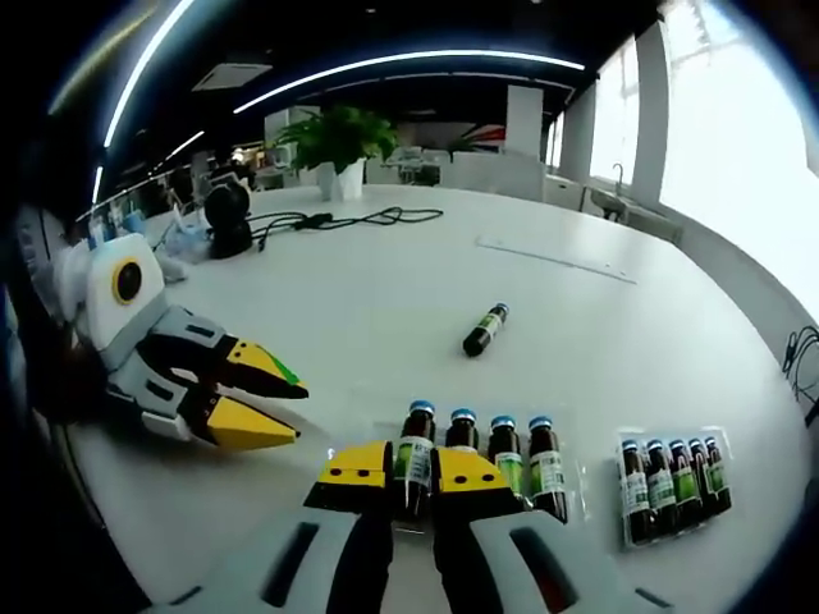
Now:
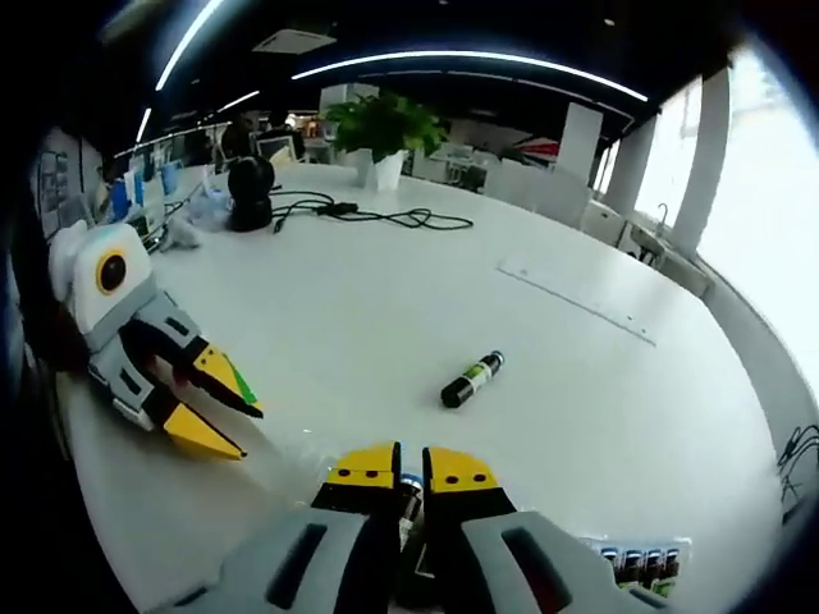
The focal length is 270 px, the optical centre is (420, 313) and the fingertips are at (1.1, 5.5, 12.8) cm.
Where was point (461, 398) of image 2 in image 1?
[482, 344]
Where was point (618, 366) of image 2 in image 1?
[609, 306]
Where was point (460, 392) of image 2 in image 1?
[479, 338]
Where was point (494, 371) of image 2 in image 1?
[503, 319]
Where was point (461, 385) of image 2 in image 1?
[479, 334]
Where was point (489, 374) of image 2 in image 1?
[499, 322]
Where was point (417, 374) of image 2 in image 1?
[434, 335]
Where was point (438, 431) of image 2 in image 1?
[469, 377]
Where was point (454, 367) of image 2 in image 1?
[466, 322]
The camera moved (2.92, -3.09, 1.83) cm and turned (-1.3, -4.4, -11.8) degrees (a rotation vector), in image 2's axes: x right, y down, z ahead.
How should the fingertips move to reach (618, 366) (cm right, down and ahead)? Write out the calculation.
Match in image 1: (609, 306)
Lens distortion: too large to triangulate
Estimated depth: about 25.5 cm
Right of the camera: about 23.7 cm
Down from the camera: about 6.4 cm
From the fingertips = (right, down, depth) - fingertips = (23.7, 6.4, 25.5) - (1.1, 5.5, 12.8) = (22.6, 0.9, 12.7) cm
Between the fingers? no
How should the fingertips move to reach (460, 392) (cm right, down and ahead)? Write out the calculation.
Match in image 1: (479, 338)
Lens distortion: small
Without the rotation = (479, 338) rotated by (1.3, 4.4, 11.8) degrees = (495, 346)
Disparity in y = 346 - 392 = -46 px
Pixels from centre = 346 - 313 = 33 px
Depth = (focal length * move down - pixels from centre * move ahead) / disparity = (270 * (-3.09) - 33 * 1.83) / (-46) = (-834.3 - 60.39) / (-46) = -894.69 / (-46) = 19.4 cm
Right of the camera: about 3.0 cm
Down from the camera: about 5.9 cm
From the fingertips = (right, down, depth) - fingertips = (3.0, 5.9, 19.4) - (1.1, 5.5, 12.8) = (1.9, 0.4, 6.6) cm
Between the fingers? no
